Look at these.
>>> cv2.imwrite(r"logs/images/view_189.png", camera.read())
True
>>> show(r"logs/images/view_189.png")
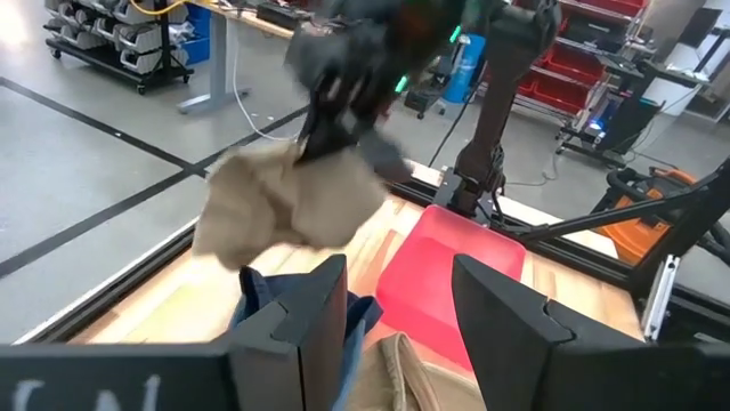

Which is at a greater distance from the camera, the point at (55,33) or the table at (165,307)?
the point at (55,33)
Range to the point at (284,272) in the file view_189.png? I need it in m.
0.57 m
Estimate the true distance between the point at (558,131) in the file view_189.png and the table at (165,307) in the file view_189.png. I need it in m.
4.61 m
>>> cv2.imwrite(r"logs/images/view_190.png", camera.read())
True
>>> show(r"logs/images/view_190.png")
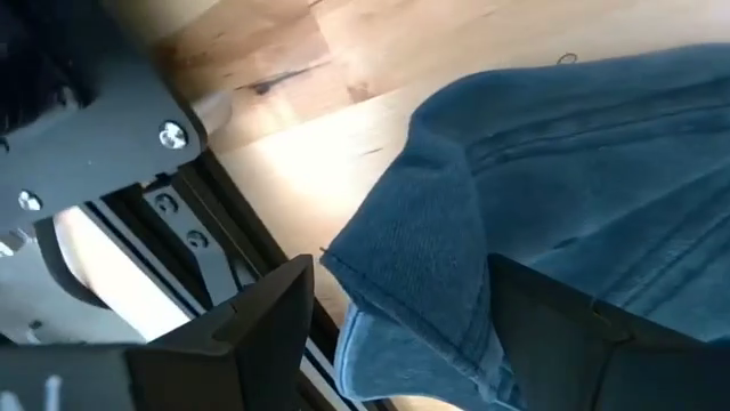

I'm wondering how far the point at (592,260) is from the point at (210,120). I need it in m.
0.16 m
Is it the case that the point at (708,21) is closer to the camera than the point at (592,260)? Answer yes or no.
yes
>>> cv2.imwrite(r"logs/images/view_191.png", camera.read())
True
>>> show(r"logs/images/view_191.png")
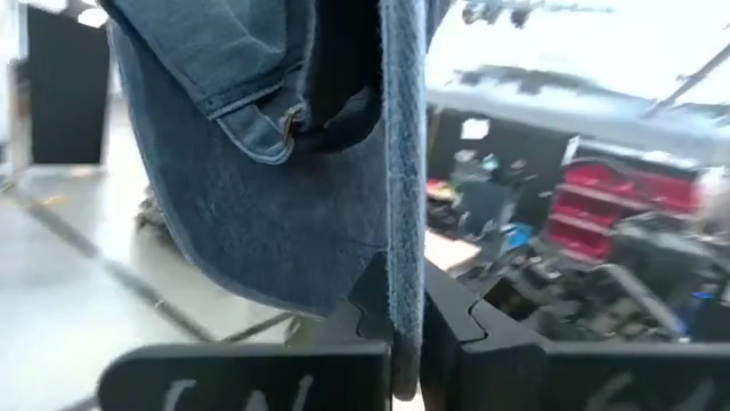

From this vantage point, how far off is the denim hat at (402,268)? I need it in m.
0.07 m
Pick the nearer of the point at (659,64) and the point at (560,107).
the point at (659,64)
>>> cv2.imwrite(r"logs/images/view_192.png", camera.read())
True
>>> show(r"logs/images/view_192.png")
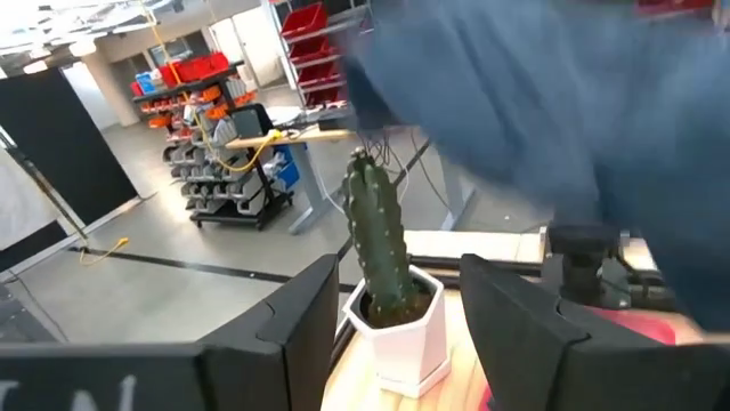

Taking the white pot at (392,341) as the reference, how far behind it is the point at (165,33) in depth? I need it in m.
4.22 m
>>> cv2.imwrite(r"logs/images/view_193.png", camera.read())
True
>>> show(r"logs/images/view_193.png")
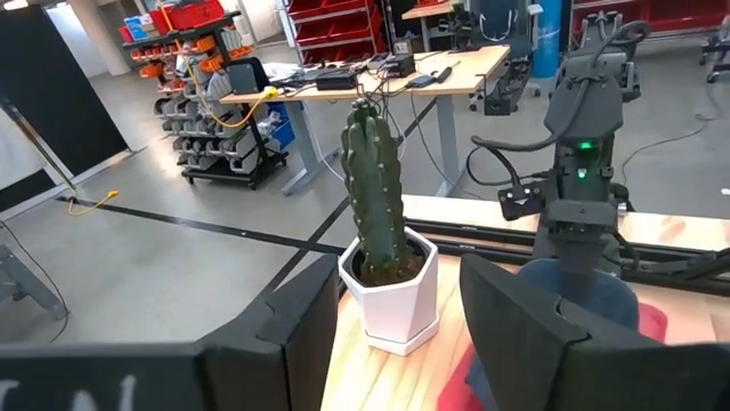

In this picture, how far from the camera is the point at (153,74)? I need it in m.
3.08 m
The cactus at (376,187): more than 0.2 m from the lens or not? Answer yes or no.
yes
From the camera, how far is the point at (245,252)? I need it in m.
2.41 m
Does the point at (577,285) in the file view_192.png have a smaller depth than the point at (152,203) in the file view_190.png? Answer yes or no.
no
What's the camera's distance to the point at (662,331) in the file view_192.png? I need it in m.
0.49 m
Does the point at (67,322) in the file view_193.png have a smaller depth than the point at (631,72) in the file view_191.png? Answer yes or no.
yes
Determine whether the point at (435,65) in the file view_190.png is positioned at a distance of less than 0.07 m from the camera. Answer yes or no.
no
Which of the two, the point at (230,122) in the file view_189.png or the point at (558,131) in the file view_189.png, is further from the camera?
the point at (558,131) in the file view_189.png
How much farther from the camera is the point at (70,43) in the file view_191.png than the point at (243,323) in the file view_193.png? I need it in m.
3.68 m
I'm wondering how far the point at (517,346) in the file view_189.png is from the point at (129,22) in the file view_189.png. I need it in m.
3.21 m
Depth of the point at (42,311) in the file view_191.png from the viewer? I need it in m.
2.04 m
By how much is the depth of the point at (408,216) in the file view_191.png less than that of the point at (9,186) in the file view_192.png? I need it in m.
3.61 m
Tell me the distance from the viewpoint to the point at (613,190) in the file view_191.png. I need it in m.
3.88 m
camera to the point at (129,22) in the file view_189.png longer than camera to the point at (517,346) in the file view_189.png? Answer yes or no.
yes
